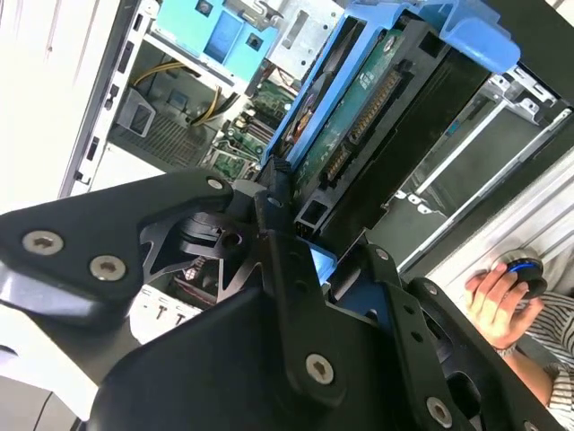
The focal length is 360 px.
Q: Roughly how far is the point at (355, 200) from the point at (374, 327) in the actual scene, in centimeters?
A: 4.7 cm
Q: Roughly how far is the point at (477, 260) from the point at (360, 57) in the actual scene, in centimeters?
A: 54.7 cm
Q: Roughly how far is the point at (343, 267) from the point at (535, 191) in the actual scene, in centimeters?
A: 50.6 cm
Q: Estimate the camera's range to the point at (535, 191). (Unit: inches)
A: 19.9 in
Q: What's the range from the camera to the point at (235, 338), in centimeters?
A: 7.3 cm
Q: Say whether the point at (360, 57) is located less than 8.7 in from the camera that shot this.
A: yes
